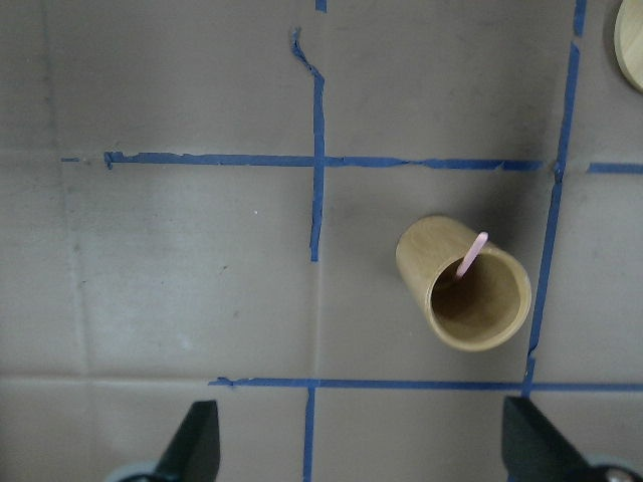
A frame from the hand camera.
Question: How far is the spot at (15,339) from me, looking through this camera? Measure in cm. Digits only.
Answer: 49.4

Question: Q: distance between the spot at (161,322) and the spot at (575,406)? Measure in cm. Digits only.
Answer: 46.5

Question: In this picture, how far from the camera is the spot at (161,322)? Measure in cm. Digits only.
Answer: 49.0

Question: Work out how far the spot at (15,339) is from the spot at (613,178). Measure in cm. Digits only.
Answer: 64.0

